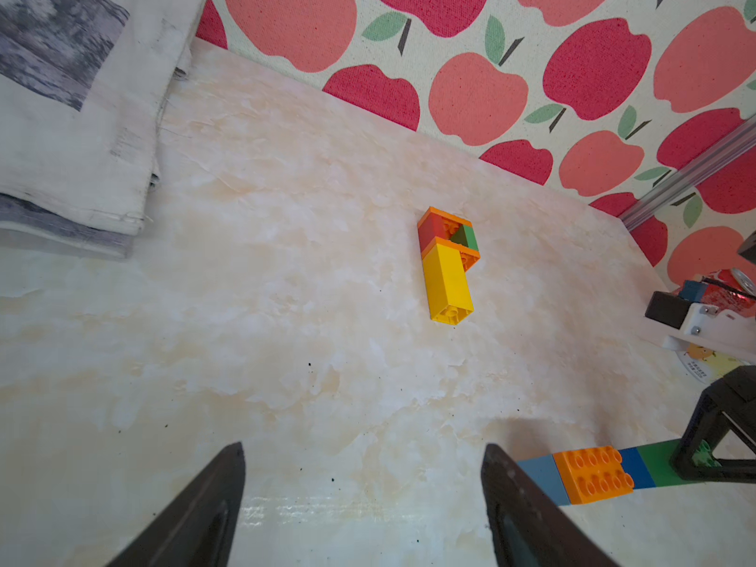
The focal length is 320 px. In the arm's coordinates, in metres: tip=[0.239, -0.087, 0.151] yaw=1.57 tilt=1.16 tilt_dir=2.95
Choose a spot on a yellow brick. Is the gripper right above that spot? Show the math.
Yellow brick: at (442, 266)
Where the gripper would land: (268, 499)
Offset right in the image ≈ 0.144 m
Offset up in the image ≈ 0.200 m
Image right, in the arm's axes = (cos(yaw), sin(yaw)) = (cos(1.57), sin(1.57)) = (0.001, 1.000)
Image up, in the arm's axes = (-sin(yaw), cos(yaw)) = (-1.000, 0.001)
Move = offset right × image right + offset up × image up = 0.144 × (0.001, 1.000) + 0.200 × (-1.000, 0.001) = (-0.200, 0.144) m
New position = tip + move = (0.239, -0.087) + (-0.200, 0.144) = (0.039, 0.057) m
Length of the move = √((-0.200)² + 0.144²) = 0.246 m
Lined up (within 0.02 m)? 0.246 ≥ 0.02, so no
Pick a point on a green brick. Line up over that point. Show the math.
Green brick: at (654, 453)
Where the gripper would land: (268, 499)
Offset right in the image ≈ 0.332 m
Offset up in the image ≈ 0.039 m
Image right, in the arm's axes = (cos(yaw), sin(yaw)) = (cos(1.57), sin(1.57)) = (0.001, 1.000)
Image up, in the arm's axes = (-sin(yaw), cos(yaw)) = (-1.000, 0.001)
Move = offset right × image right + offset up × image up = 0.332 × (0.001, 1.000) + 0.039 × (-1.000, 0.001) = (-0.039, 0.332) m
New position = tip + move = (0.239, -0.087) + (-0.039, 0.332) = (0.200, 0.245) m
Length of the move = √((-0.039)² + 0.332²) = 0.334 m
Already lined up (within 0.02 m)? 0.334 ≥ 0.02, so no
